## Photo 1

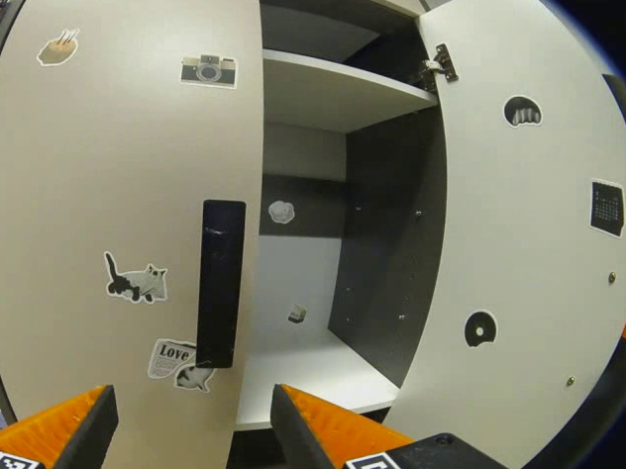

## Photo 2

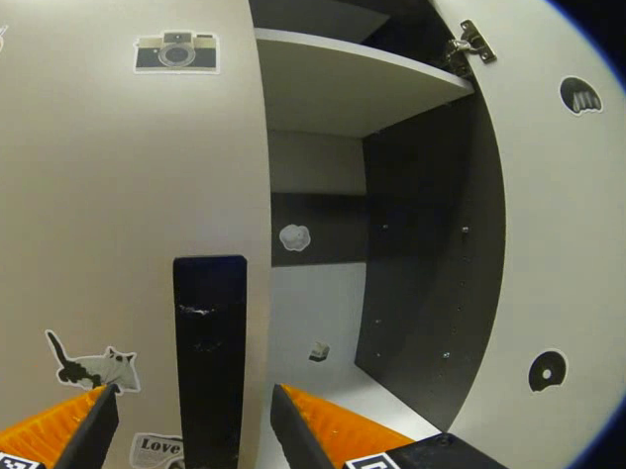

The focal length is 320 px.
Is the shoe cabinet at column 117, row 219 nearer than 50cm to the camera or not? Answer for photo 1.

Yep

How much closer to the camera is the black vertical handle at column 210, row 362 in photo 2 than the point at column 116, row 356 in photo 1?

10.1cm

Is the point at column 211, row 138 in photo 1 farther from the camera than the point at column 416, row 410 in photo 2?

Nope

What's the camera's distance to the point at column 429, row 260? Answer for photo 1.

40.5cm

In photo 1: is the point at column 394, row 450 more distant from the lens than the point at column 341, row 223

Nope

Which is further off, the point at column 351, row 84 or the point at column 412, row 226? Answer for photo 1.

The point at column 412, row 226

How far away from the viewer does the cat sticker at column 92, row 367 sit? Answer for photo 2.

12.7cm

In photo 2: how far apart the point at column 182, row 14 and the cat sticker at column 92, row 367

25.2cm

